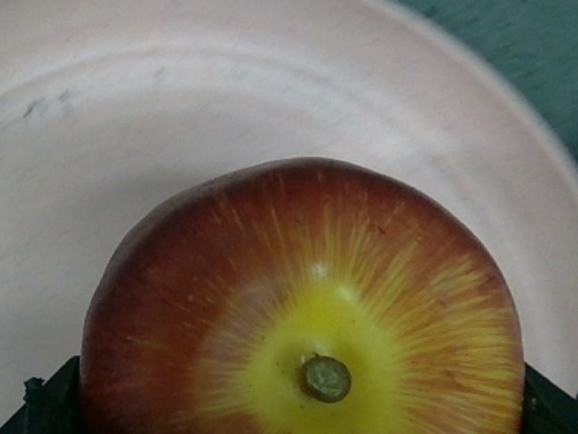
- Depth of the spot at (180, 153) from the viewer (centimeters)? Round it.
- Somewhere near 17cm.
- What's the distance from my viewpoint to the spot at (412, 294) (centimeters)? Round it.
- 8cm.
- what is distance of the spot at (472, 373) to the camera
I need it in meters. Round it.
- 0.08m or so.
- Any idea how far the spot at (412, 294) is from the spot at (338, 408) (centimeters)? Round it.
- Approximately 2cm.
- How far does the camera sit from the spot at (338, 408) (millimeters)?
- Looks like 79mm.
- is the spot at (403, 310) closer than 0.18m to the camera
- Yes.
